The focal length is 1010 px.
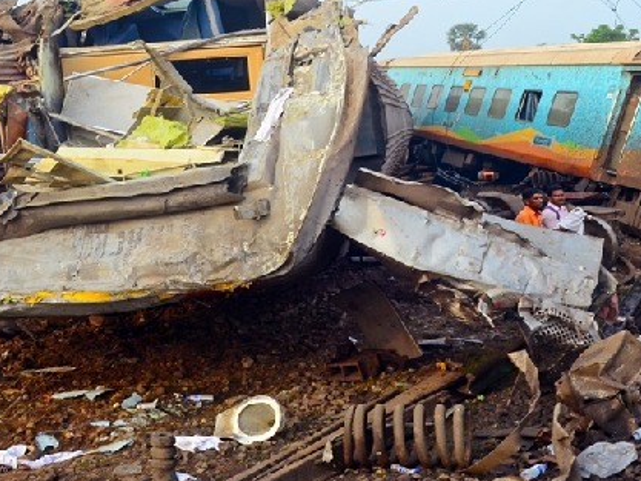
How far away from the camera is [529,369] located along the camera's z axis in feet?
21.6

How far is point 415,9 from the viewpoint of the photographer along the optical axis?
27.0 feet

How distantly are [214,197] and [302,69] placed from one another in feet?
4.64

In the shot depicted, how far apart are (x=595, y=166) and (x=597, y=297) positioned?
23.0 ft

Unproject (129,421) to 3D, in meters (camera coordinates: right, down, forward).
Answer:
(-1.34, 1.28, 7.46)

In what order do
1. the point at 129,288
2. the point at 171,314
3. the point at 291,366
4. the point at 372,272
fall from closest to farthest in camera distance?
the point at 129,288 → the point at 291,366 → the point at 171,314 → the point at 372,272

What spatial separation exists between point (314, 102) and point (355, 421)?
2.60 metres

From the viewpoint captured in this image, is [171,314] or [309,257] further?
[171,314]

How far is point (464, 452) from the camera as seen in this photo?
5900 mm

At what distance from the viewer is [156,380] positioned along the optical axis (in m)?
8.47

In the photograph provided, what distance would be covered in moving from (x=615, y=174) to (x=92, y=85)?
7.04 meters

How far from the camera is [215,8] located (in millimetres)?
11230

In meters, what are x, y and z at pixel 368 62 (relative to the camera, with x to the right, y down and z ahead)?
(0.37, -1.39, 7.88)

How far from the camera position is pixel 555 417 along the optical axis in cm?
584

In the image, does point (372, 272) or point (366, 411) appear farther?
point (372, 272)

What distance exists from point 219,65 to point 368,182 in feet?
11.4

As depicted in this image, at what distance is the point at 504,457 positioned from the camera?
5801mm

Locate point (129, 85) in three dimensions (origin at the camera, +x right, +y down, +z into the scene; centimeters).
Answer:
(-190, -156, 1031)

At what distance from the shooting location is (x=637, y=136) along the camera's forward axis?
521 inches

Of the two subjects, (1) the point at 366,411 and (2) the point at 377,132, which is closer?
(1) the point at 366,411

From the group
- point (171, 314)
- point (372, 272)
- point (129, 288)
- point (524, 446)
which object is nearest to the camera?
point (524, 446)

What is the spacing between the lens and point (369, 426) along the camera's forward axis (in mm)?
6111

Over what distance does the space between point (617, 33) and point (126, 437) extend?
3500 cm
